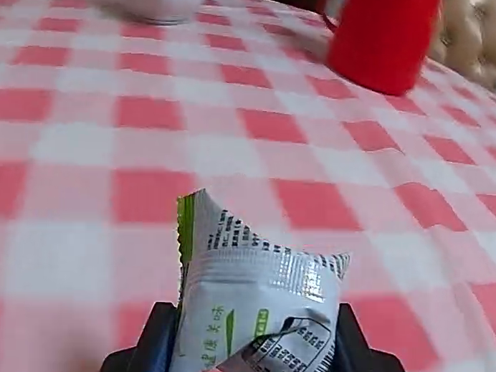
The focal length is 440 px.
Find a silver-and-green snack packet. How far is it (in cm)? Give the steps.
Position in the image: (259, 302)
Opposite edges: (180, 309), (335, 319)
Apparent size = √((335 − 180)² + (319 − 309)²) = 155 px
Real size ≈ 3.7 cm
Depth = focal length × real size ÷ apparent size = 440 × 3.7 ÷ 155 = 10.5 cm
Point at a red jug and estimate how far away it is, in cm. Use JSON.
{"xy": [383, 34], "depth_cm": 51.3}
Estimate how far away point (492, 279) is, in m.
0.282
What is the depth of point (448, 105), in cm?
59.6
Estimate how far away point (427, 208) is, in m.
0.337
